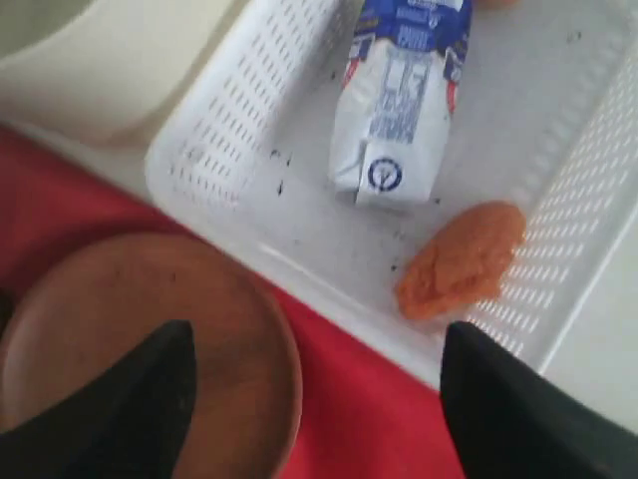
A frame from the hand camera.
Along the gripper's pointing direction, would the milk carton at x=399, y=100 lie beyond a 6.1cm advance?
yes
What lateral offset separates the milk carton at x=399, y=100 from the gripper's fingertips? (Unit: centimeters) Answer in a sentence.
Seen from the wrist camera, the milk carton at x=399, y=100 is offset from the fingertips by 3cm right.
Give the up/down error between the gripper's forward axis and the milk carton at x=399, y=100, measured in the wrist camera view. (Unit: centimeters) Answer in a sentence.
In the wrist camera image, the vertical offset of the milk carton at x=399, y=100 from the gripper's pointing line is 5cm up.
